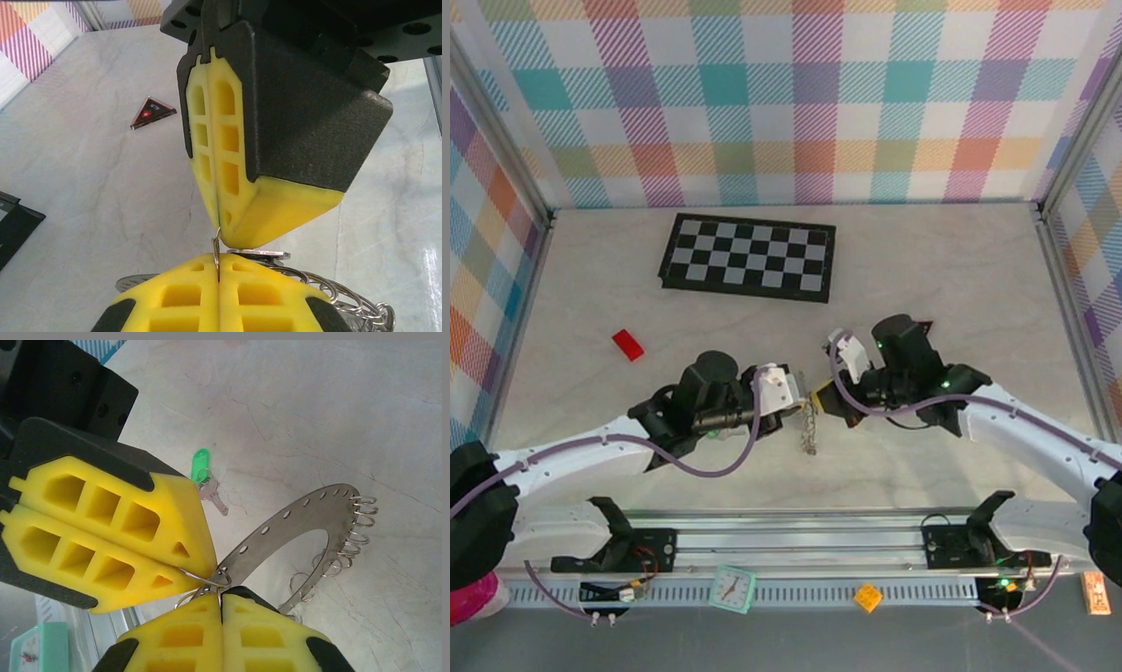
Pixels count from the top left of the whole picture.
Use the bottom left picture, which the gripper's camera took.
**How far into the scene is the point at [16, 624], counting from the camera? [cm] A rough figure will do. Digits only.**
37

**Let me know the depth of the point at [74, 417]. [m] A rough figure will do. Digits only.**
0.11

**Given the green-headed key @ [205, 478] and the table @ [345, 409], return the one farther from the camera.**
green-headed key

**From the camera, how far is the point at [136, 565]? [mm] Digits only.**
85

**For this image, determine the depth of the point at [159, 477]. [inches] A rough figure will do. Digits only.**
3

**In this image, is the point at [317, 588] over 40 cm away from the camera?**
no

